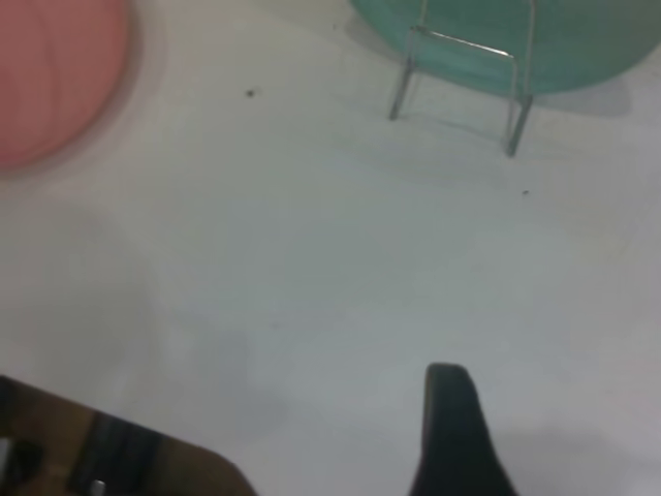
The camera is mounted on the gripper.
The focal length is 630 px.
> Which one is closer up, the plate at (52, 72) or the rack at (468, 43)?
the rack
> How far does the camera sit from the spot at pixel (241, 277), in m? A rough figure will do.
0.42 m
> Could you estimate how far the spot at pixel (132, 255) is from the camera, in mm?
440 mm
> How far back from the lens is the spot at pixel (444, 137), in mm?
431 mm
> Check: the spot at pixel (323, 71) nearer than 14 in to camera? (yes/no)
no
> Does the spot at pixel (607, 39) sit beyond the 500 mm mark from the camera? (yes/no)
no
